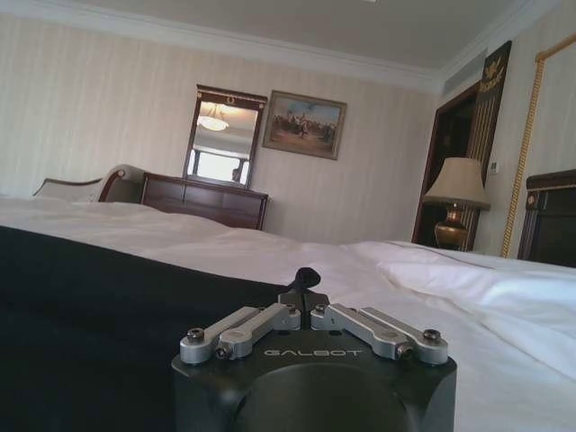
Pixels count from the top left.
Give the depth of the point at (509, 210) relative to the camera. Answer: 2.19 m
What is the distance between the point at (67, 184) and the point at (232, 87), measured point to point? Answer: 1.98 m
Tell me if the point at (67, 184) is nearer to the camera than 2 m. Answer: no
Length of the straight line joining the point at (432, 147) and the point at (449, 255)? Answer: 3.07 m
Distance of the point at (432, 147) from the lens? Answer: 3.63 m
